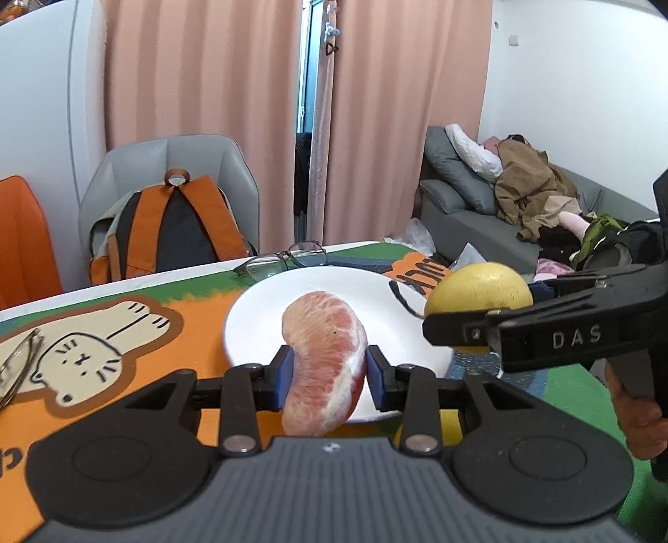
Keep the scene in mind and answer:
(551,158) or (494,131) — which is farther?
(494,131)

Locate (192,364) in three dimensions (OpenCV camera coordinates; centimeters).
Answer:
(-12.9, 8.0, 26.4)

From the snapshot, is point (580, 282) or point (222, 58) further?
point (222, 58)

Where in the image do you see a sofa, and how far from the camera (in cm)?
(479, 235), 162.2 cm

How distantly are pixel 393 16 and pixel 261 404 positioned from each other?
194.2 cm

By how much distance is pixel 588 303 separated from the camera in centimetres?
9.0

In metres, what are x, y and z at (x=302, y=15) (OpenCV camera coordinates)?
(-0.135, -1.241, 1.071)

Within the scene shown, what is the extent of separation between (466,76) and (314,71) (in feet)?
4.071

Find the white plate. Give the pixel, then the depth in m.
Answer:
(259, 321), 0.294 m

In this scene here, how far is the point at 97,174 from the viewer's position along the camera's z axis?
0.575 meters

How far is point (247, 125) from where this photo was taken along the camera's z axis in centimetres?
127.5

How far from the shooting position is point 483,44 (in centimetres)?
164.5

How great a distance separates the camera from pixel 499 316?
11.7cm

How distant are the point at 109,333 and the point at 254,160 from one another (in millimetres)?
1275

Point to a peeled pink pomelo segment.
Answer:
(323, 359)

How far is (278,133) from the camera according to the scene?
1366 millimetres

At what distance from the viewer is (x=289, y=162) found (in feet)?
4.731

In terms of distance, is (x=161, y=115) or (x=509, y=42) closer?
(x=161, y=115)

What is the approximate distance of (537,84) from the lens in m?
1.615

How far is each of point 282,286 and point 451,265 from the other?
5.388 feet
